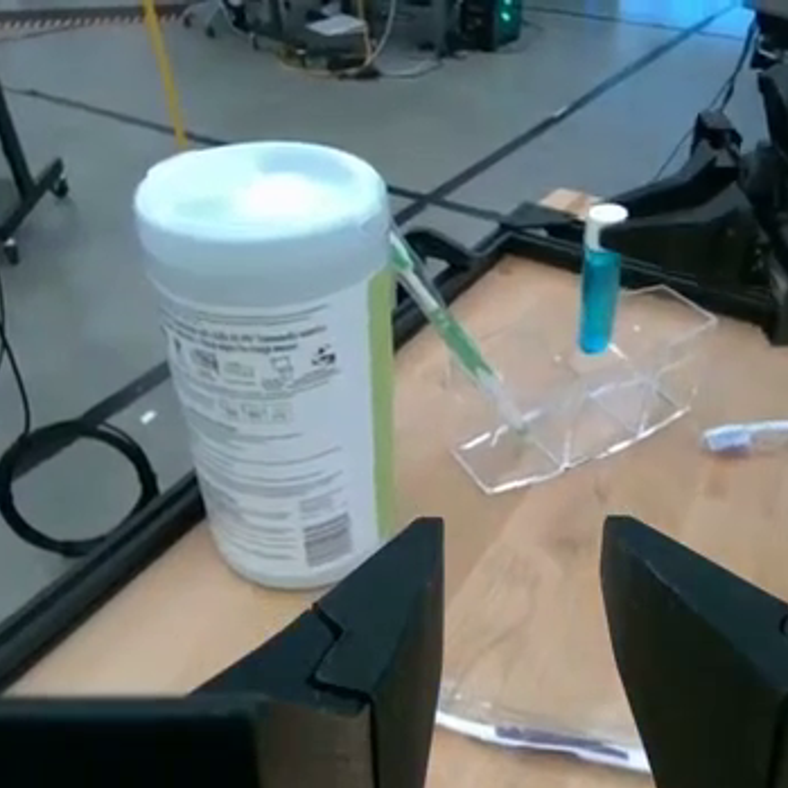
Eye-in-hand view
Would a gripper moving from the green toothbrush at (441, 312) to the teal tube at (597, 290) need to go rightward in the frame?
yes
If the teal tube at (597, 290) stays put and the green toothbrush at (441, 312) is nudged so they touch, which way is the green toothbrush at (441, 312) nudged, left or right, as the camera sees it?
right
